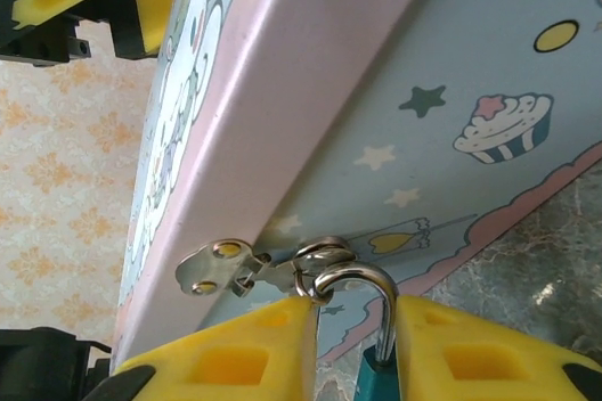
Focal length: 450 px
alignment move for the tiny teal padlock located at [380, 398] in m? Format: JSON Use signs: + is right and down.
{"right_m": 0.005, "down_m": 0.018}
Can you tell how far the tiny teal padlock located at [380, 398] is from the camera in m? Format: JSON
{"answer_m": 0.096}
